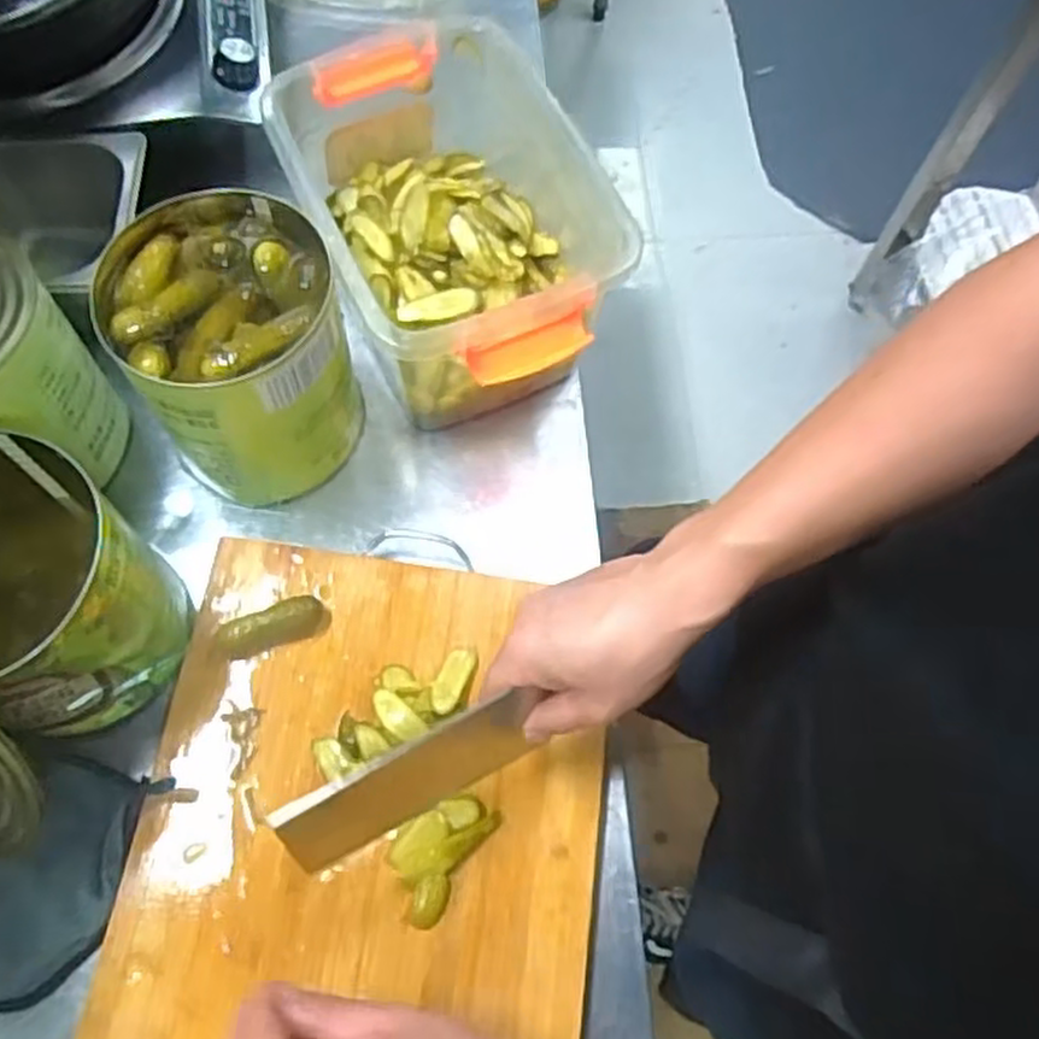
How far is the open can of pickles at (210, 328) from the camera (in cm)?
64.4
